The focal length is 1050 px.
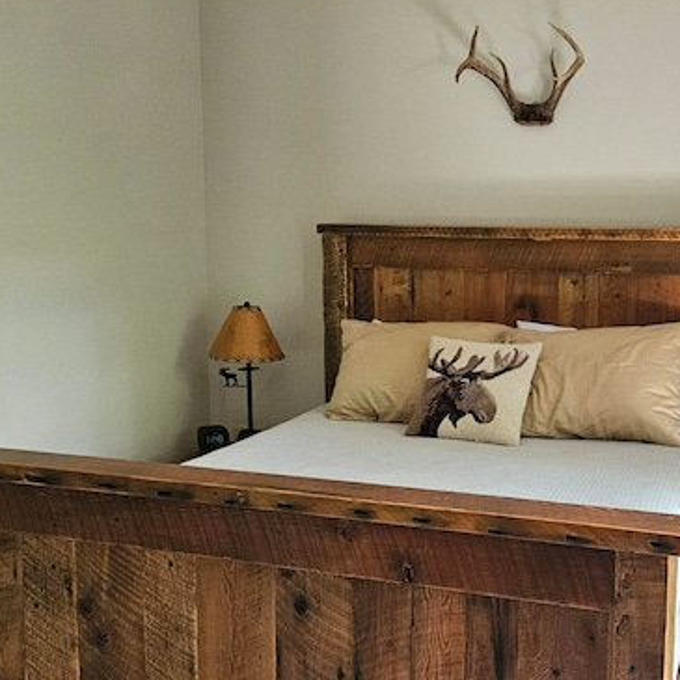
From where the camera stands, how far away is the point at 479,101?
12.6ft

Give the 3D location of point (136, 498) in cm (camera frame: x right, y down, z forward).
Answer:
(-39, 31, 205)

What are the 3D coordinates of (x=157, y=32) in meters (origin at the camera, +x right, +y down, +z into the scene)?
(-0.68, -1.14, 4.04)

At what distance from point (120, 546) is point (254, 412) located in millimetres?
2275

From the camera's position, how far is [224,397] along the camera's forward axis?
14.4 feet

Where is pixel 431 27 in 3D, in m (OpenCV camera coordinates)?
(0.34, -1.14, 3.88)

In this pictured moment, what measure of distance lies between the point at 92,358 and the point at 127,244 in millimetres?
451

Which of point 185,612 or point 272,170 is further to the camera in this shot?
point 272,170

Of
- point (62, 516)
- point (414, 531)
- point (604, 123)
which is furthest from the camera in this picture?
point (604, 123)

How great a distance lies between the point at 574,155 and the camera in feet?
12.2

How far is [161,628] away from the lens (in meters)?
2.09

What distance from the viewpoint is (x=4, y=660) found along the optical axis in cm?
227

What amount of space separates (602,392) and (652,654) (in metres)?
1.58

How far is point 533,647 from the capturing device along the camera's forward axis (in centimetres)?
177

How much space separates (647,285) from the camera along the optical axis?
351 centimetres

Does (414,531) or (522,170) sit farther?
(522,170)

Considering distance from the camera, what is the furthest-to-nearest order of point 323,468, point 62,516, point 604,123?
point 604,123 → point 323,468 → point 62,516

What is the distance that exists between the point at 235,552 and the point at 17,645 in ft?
2.02

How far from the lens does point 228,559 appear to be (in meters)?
1.98

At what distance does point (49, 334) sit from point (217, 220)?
3.33 feet

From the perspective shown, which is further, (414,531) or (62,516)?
(62,516)

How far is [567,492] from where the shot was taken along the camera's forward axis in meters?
2.53

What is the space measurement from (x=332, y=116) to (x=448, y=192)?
551 millimetres
